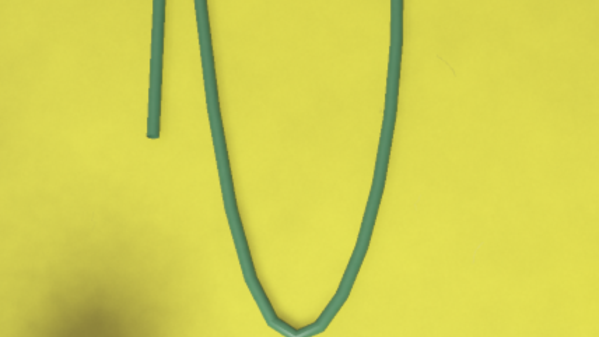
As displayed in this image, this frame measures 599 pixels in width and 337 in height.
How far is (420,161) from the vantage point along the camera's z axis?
74.7 cm

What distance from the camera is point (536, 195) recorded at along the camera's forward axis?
0.74 meters

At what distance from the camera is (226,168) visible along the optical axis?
29.43 inches

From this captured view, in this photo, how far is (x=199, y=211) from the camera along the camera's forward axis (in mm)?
749

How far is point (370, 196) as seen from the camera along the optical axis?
739mm
